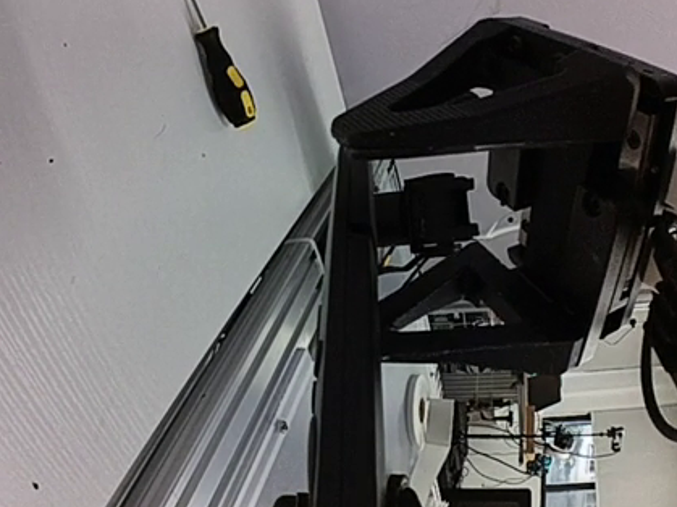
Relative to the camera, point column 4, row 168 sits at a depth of 8.9in.
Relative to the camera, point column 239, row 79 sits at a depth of 15.8in.
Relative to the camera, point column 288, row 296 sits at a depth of 18.9in.
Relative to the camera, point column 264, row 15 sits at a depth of 19.5in.
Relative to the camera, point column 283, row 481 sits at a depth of 17.1in.
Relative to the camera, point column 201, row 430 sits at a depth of 13.6in.
